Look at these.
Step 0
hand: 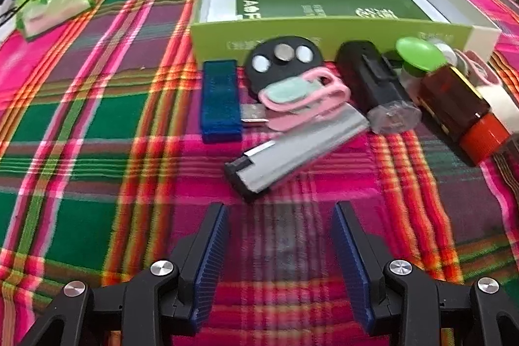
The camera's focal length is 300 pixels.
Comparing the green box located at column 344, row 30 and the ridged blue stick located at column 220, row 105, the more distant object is the green box.
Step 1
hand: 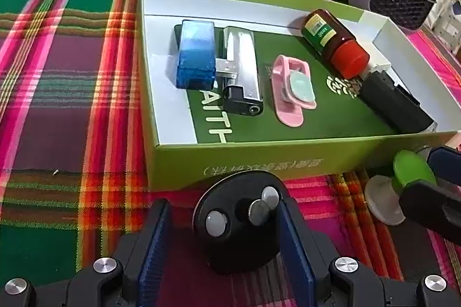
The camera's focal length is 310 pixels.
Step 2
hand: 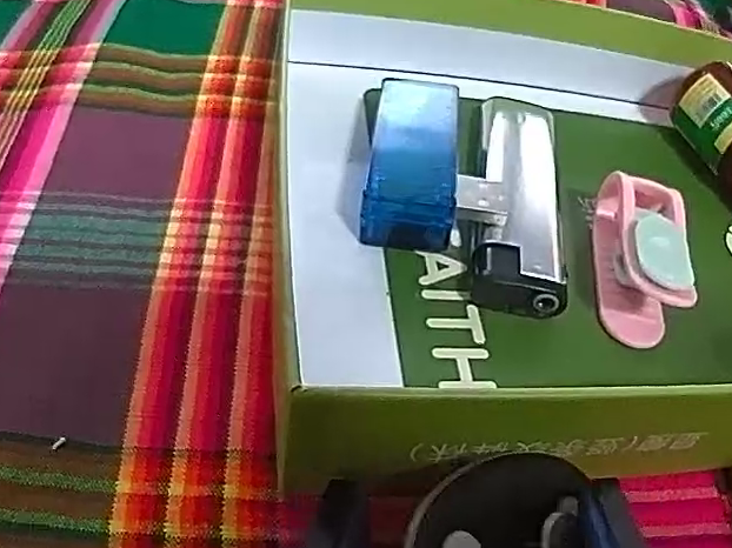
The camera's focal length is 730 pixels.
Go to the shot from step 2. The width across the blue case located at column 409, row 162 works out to 0.022 m.
